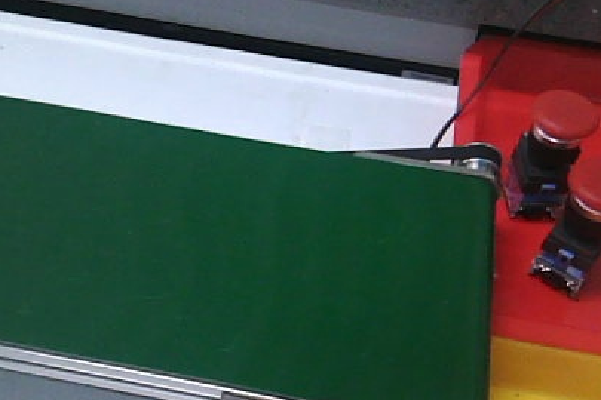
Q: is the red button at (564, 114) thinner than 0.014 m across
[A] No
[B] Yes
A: A
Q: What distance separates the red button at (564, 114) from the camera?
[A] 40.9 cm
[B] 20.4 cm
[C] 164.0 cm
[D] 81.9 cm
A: A
